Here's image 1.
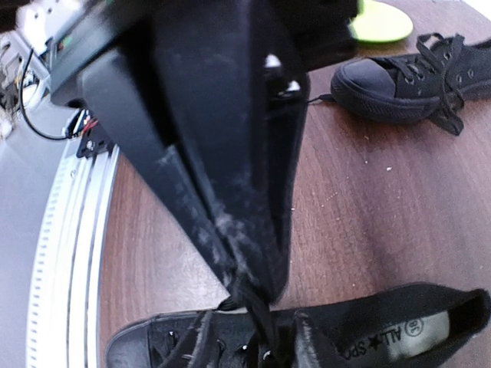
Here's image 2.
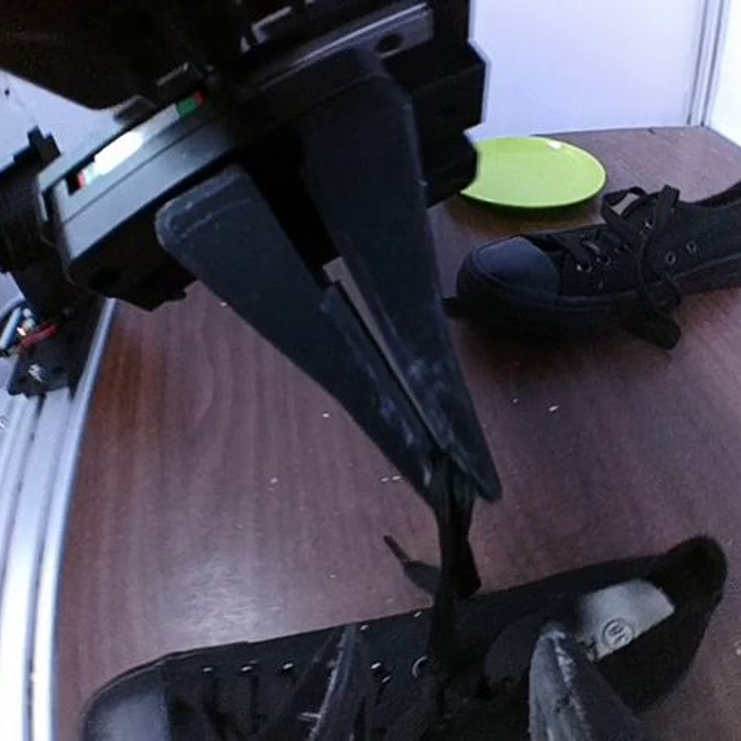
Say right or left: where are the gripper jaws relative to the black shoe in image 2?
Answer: left
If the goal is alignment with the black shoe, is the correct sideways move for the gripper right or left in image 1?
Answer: right
